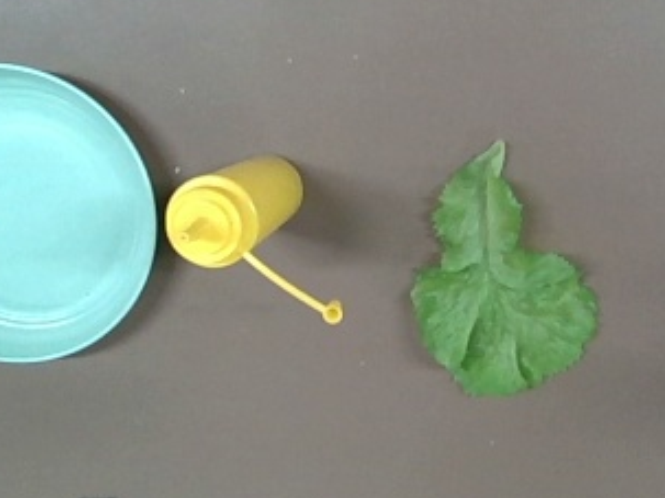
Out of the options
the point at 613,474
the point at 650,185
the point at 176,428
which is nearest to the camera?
the point at 650,185

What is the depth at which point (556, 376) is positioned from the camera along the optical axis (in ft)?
1.876

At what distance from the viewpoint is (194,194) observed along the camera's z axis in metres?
0.429

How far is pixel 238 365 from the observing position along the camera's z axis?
1.981 feet

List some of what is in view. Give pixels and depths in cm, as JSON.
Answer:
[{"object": "green lettuce leaf", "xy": [499, 290], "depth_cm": 55.4}, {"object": "mint-green plate", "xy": [7, 216], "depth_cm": 59.7}, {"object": "yellow squeeze bottle", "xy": [235, 216], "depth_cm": 42.7}]

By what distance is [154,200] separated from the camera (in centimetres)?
56.7

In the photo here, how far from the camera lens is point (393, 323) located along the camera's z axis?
0.581 meters

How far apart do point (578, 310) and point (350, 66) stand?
0.220m

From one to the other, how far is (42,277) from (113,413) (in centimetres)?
10.8

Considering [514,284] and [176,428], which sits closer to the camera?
[514,284]

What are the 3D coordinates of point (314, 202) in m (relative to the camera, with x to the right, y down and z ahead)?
(-0.010, -0.031, 0.572)

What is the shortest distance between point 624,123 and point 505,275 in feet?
0.410

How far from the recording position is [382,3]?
21.18 inches

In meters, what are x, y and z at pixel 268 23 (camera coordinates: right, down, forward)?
(-0.040, -0.146, 0.552)

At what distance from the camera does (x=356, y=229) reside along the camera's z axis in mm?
571

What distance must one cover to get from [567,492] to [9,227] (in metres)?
0.424

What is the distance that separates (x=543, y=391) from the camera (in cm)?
57.6

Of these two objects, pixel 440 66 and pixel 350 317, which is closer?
pixel 440 66
